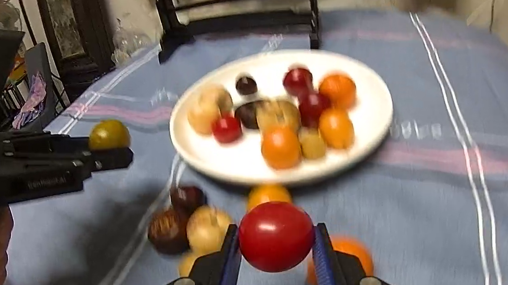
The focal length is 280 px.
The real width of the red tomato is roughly 31 millimeters.
